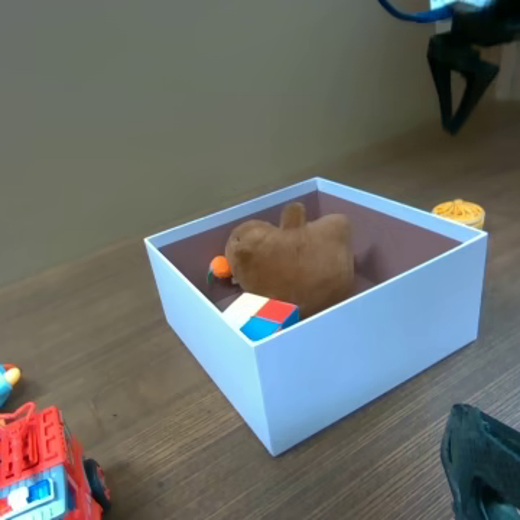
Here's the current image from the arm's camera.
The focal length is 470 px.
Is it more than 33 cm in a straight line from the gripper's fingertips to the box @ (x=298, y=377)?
Nope

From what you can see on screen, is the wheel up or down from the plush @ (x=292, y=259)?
Down

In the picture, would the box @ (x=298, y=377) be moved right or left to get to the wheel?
Left

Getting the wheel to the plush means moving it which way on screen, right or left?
Right

